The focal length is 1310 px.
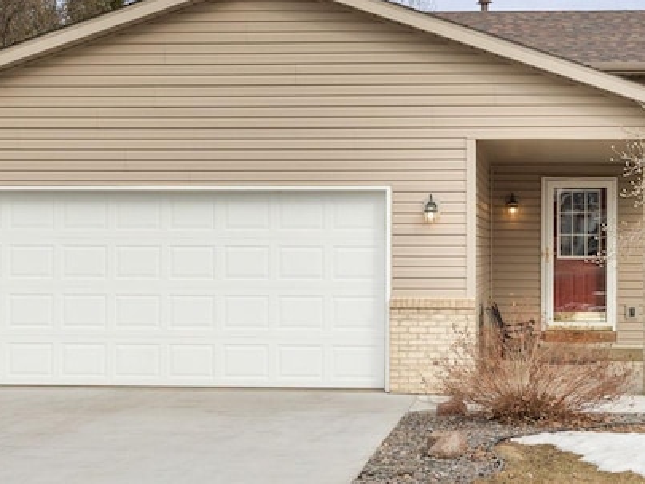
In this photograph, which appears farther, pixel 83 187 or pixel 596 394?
pixel 83 187

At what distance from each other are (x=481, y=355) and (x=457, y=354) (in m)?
0.94

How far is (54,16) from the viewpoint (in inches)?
1510

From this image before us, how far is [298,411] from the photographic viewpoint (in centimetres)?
1293

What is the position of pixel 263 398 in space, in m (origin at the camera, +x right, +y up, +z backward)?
(-0.60, -1.63, -13.93)

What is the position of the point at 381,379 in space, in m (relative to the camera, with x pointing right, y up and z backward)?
(0.65, -1.49, -14.38)

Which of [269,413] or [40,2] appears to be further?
[40,2]

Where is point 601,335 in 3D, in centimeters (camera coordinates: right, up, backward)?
(387, -131, -1804)

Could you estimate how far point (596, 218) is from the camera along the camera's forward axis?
1829cm

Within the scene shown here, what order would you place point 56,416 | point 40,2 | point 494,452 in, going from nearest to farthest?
point 494,452, point 56,416, point 40,2

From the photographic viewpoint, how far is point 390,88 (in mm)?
14222

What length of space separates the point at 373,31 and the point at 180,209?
2903 millimetres

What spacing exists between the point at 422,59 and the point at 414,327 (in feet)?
9.51

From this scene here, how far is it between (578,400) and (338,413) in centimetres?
234

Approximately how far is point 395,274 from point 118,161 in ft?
10.8

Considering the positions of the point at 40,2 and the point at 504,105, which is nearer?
the point at 504,105

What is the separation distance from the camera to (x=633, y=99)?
13.6m

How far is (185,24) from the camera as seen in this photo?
1462cm

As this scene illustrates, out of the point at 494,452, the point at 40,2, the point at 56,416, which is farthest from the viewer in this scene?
the point at 40,2

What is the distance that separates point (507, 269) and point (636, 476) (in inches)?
365

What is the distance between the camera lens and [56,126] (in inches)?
584

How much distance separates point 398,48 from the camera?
14.2 m

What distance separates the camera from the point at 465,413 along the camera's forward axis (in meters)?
12.3
